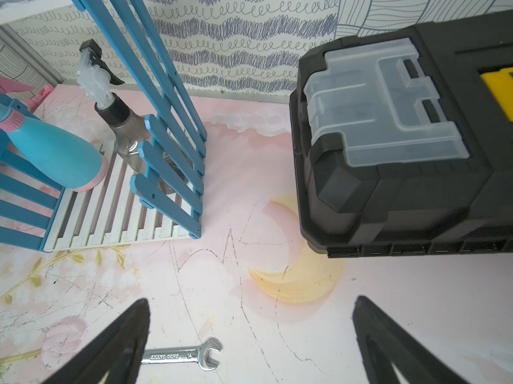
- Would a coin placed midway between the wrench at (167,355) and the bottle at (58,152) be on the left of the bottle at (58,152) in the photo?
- no
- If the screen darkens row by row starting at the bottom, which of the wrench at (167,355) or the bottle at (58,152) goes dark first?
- the wrench
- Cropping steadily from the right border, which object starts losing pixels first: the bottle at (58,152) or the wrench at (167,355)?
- the wrench
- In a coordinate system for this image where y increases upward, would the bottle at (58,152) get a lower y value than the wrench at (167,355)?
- no
